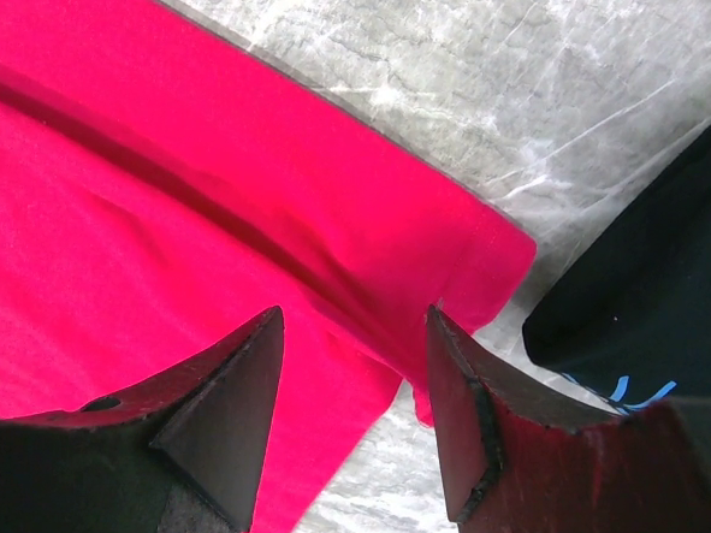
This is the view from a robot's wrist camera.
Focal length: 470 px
the spot at pixel column 375, row 89 camera depth (mm): 155
depth to the spot at pixel column 294, row 61 (mm): 155
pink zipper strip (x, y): no pink zipper strip in view
red cloth position in the image: column 155, row 190
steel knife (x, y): not in the image
